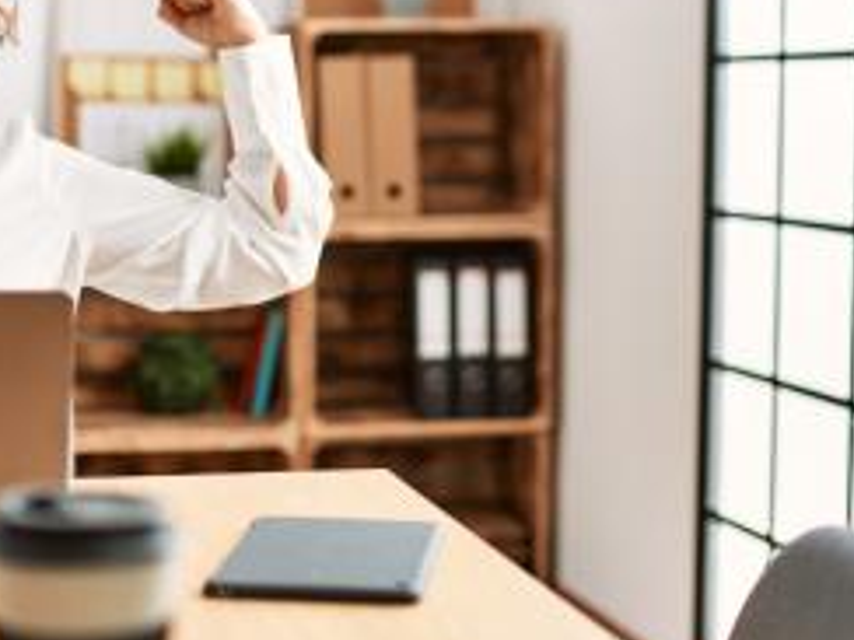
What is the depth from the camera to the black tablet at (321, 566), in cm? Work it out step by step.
Opposite edges: (225, 556), (430, 563)
Actual span across the line of sight ≈ 16.6 cm
Span in pixels = √((430 − 225)² + (563 − 556)²) = 205 px
Focal length ≈ 2070 px
Depth = focal length × actual span ÷ span in pixels = 2070 × 16.6 ÷ 205 = 167.6 cm
